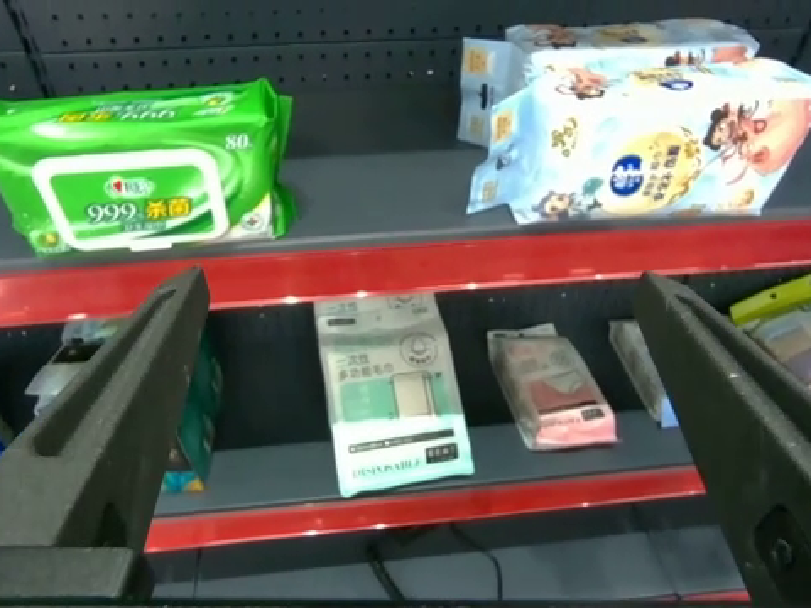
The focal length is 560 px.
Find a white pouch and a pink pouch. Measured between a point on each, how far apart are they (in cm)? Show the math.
White pouch: pixel (392, 392), depth ≈ 71.0 cm
Pink pouch: pixel (553, 387), depth ≈ 77.6 cm
Offset in the image plane ≈ 22.4 cm
Depth offset = 77.6 − 71.0 = 6.6 cm
Distance = √(offset in the image plane² + depth offset²) = √(22.4² + 6.6²) = 23.4 cm
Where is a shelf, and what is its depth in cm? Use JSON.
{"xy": [401, 267], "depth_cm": 43.1}
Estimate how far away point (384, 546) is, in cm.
100.7
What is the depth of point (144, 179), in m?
0.361
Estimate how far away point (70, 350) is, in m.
0.627
